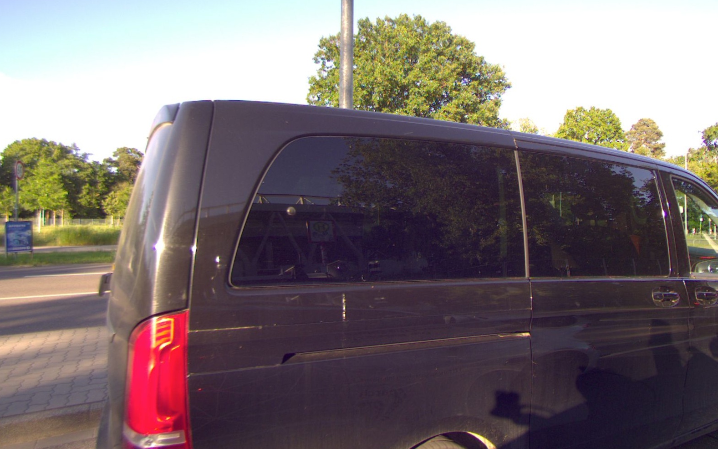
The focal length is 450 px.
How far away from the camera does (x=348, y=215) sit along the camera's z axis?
149cm

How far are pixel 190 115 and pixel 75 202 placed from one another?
1.20ft

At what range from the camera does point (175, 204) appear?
4.23 ft

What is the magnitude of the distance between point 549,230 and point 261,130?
1.24 m

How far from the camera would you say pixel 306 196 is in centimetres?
148

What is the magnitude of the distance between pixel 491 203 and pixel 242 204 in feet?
3.26

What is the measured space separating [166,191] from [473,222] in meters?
1.07

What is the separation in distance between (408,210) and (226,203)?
2.25ft

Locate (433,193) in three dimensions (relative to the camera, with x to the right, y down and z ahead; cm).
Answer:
(29, -12, 171)

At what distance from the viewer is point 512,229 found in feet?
6.20

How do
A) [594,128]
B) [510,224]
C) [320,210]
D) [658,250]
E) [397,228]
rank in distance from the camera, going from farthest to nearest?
[594,128] > [658,250] > [510,224] > [397,228] > [320,210]

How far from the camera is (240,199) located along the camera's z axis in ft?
4.48

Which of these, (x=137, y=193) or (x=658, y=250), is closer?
(x=137, y=193)

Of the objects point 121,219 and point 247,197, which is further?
point 247,197

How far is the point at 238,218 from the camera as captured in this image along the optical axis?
1.41 metres

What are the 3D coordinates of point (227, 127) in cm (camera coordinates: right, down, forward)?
(-39, -28, 136)

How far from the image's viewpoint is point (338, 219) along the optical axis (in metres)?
1.49

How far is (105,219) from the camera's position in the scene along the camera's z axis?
1278mm

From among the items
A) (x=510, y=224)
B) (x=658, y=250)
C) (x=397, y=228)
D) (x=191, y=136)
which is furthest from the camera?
(x=658, y=250)

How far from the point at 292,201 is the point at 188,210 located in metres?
0.43

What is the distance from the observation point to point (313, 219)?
1.39 m

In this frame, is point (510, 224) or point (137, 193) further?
point (510, 224)

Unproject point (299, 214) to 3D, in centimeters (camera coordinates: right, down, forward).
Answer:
(-18, -3, 140)
